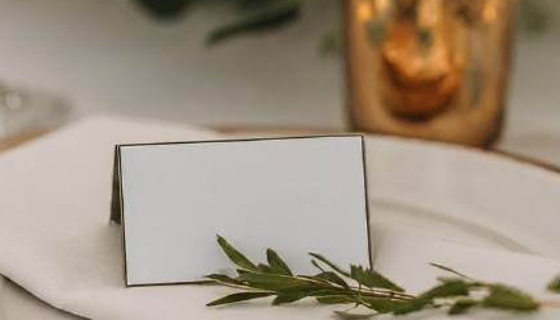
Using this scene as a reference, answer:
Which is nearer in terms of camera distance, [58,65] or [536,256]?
[536,256]

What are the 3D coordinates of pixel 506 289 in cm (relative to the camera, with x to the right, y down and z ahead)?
(7, 4, 35)

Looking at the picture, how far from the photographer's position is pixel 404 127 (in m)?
0.60

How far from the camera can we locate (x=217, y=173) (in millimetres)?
394

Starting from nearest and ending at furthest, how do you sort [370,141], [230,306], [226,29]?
1. [230,306]
2. [370,141]
3. [226,29]

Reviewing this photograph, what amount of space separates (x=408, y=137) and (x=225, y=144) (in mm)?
129

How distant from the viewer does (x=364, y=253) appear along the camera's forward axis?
0.40 m

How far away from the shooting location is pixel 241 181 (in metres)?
0.40

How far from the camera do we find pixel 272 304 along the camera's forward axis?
1.18ft

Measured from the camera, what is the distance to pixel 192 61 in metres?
0.80

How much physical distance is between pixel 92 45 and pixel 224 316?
1.69 ft

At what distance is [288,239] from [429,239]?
55 mm

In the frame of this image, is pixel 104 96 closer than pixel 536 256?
No

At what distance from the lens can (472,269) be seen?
40 cm

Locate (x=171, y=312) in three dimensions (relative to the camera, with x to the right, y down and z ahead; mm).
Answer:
(-34, 48, 351)

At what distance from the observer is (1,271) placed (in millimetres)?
374

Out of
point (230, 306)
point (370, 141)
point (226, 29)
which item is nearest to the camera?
point (230, 306)

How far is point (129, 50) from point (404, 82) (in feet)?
0.96

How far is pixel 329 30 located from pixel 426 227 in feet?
1.32

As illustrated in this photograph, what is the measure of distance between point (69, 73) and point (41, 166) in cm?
35

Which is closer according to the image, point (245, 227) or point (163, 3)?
point (245, 227)

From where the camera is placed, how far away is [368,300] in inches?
14.0

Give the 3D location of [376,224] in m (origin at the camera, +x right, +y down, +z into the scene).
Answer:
(0.04, 0.02, 0.44)
